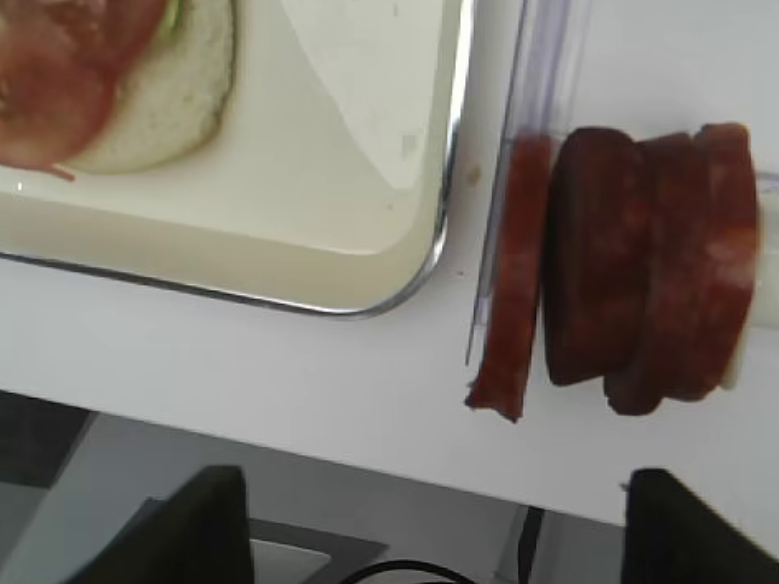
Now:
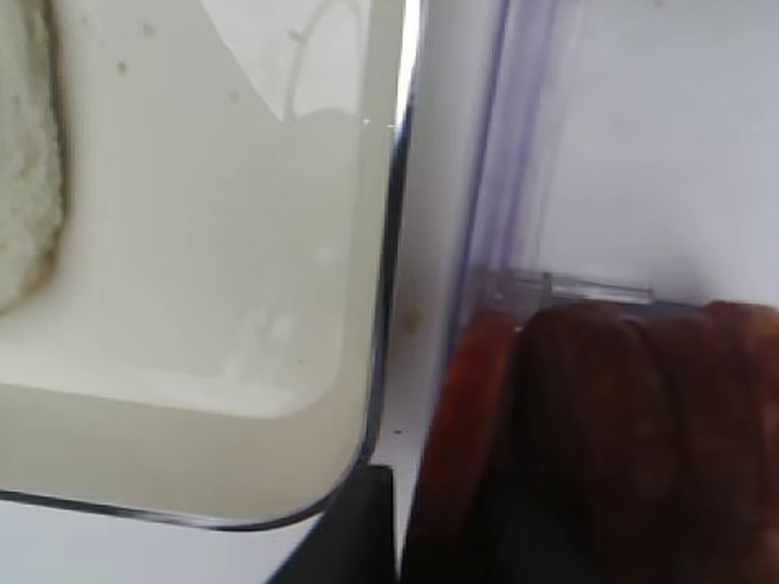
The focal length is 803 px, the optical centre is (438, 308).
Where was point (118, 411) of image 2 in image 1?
[253, 246]
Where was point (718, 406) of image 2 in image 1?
[682, 170]
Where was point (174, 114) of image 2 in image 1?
[312, 10]
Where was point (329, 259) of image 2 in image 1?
[415, 123]
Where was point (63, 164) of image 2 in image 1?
[233, 47]
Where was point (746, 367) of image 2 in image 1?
[705, 149]
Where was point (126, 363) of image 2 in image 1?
[262, 207]
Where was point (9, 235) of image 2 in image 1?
[195, 89]
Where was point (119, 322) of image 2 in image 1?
[260, 173]
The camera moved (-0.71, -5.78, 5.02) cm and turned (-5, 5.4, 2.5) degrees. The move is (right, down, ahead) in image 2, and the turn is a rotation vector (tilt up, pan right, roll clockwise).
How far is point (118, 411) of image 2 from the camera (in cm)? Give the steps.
In image 1: (253, 246)
Lens distortion: small
With the camera's turn undone = (253, 246) rotated by (5, -5.4, -2.5) degrees = (165, 182)
Parallax in y = 182 − 411 = -229 px
Pixels from centre = 182 − 308 = -126 px
Depth = (focal length × move down − pixels from centre × move ahead) ÷ parallax = (803 × (-5.78) − (-126) × 5.02) ÷ (-229) = (-4641.34 − (-632.52)) ÷ (-229) = -4008.82 ÷ (-229) = 17.5 cm
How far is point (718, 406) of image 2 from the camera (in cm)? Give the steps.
In image 1: (682, 170)
Lens distortion: small
With the camera's turn undone = (682, 170) rotated by (5, -5.4, -2.5) degrees = (598, 92)
Parallax in y = 92 − 406 = -314 px
Pixels from centre = 92 − 308 = -216 px
Depth = (focal length × move down − pixels from centre × move ahead) ÷ parallax = (803 × (-5.78) − (-216) × 5.02) ÷ (-314) = (-4641.34 − (-1084.32)) ÷ (-314) = -3557.02 ÷ (-314) = 11.3 cm
